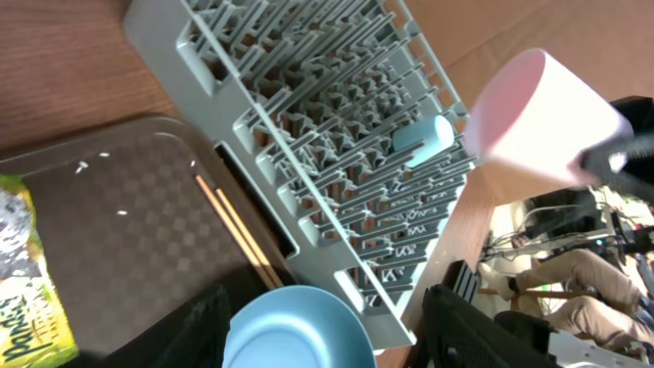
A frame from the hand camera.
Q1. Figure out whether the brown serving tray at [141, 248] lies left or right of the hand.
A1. left

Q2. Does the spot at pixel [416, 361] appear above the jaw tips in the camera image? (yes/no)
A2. No

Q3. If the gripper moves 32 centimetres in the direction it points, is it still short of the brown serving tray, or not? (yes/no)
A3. No

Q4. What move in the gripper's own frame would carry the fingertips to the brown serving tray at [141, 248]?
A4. Left: 16.7 centimetres, then down: 10.9 centimetres, then forward: 16.8 centimetres

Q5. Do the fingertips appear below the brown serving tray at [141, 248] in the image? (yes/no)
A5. Yes

